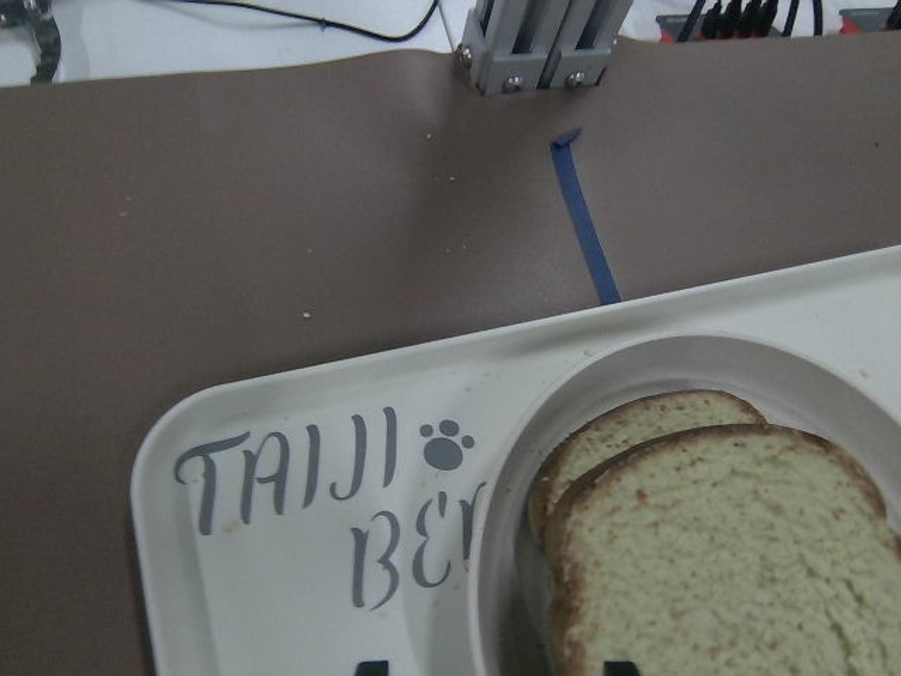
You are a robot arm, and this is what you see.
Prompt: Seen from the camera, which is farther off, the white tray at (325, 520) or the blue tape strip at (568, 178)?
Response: the blue tape strip

